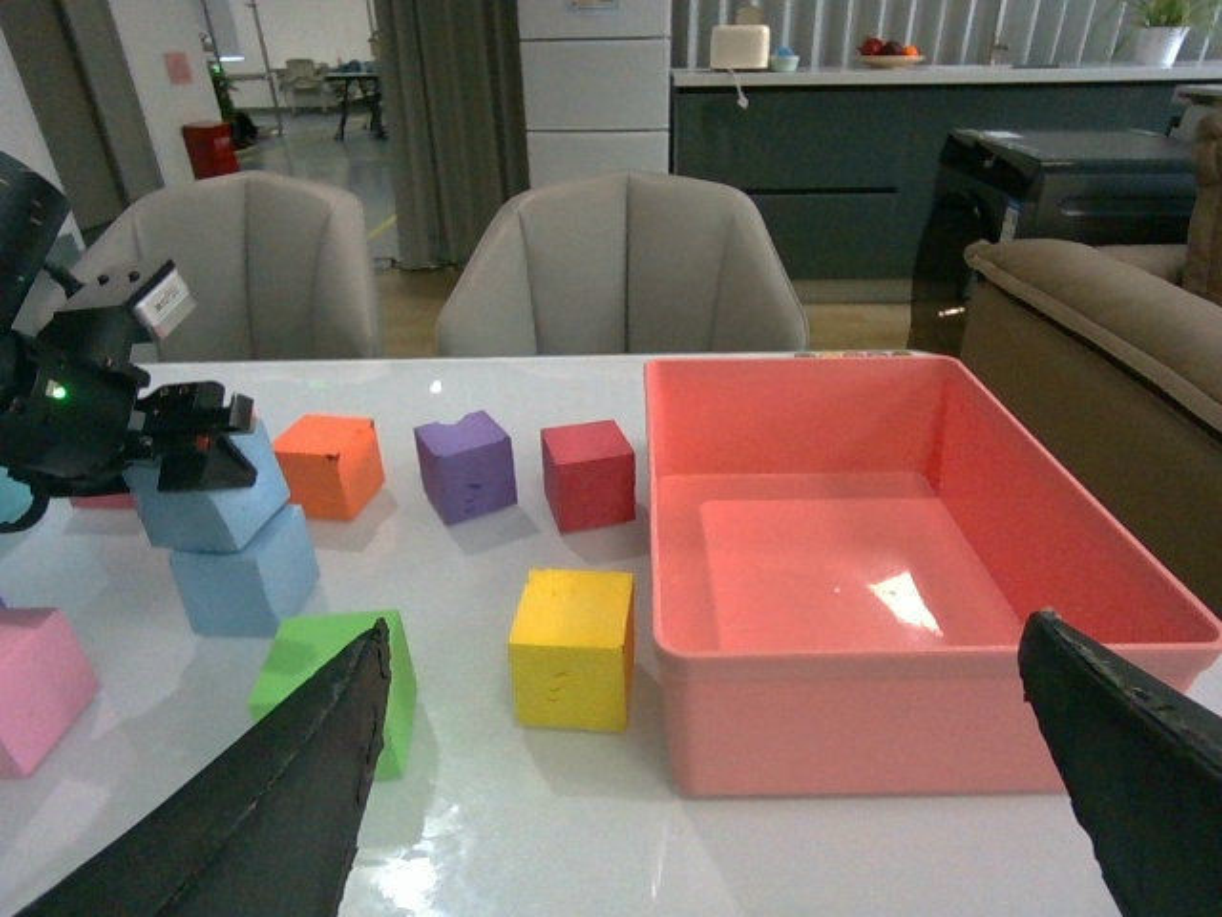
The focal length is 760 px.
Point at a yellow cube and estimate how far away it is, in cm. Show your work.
Pixel: (569, 639)
Edges: (568, 727), (574, 573)
Size in pixels = √((574 − 568)² + (727 − 573)²) = 154 px
Real size ≈ 8.3 cm
Distance = focal length × real size / size in pixels = 760 × 8.3 / 154 = 41.0 cm
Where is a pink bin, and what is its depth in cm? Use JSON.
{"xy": [863, 526], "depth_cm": 57.7}
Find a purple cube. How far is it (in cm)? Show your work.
Pixel: (468, 453)
Edges: (456, 423), (480, 515)
Size in pixels = √((480 − 456)² + (515 − 423)²) = 95 px
Real size ≈ 7.5 cm
Distance = focal length × real size / size in pixels = 760 × 7.5 / 95 = 60.0 cm
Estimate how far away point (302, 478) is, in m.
0.579
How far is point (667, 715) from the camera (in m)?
0.350
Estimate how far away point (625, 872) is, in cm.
34.9
